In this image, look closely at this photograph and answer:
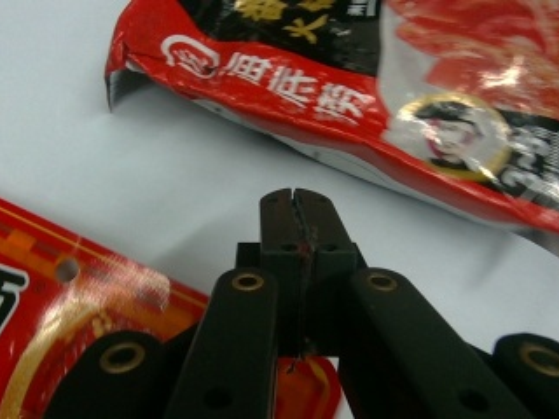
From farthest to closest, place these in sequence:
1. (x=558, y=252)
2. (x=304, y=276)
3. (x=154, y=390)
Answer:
(x=558, y=252), (x=304, y=276), (x=154, y=390)

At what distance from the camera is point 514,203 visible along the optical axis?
0.129 metres

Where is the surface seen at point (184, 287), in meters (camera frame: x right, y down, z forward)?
(-0.030, 0.024, 0.118)

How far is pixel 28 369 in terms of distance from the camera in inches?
4.34

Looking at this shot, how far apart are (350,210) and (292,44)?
0.075 meters

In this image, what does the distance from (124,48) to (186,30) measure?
35 millimetres

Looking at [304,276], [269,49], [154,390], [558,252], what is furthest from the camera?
[269,49]

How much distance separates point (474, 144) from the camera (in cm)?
13.7

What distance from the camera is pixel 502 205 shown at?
0.424 feet

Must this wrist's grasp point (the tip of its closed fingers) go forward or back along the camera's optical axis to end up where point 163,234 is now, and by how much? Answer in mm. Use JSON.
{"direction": "forward", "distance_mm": 29}

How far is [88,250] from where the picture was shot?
4.82 inches

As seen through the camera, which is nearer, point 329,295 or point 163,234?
point 329,295

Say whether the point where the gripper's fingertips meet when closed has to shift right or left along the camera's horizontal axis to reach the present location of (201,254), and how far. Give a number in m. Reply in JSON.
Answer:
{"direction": "left", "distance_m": 0.032}

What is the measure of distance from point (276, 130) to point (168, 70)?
47 millimetres

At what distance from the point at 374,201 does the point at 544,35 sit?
0.295 feet

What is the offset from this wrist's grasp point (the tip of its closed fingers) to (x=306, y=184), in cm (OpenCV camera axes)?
(0.8, -1.8, 4.5)

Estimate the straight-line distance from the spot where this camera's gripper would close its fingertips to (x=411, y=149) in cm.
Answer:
5.7

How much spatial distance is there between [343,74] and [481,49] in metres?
0.052

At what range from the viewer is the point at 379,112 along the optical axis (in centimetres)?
14.6

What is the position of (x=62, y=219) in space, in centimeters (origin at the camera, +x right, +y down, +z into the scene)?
(-8.4, 0.4, 14.1)

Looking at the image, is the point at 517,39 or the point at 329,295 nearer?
the point at 329,295

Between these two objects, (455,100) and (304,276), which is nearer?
(304,276)

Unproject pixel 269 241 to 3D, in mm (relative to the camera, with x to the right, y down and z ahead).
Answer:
(-2, 7, 83)

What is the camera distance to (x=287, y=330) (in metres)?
0.081

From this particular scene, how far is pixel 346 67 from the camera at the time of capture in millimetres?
156

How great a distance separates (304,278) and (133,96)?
129 mm

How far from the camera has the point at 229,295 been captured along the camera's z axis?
68 millimetres
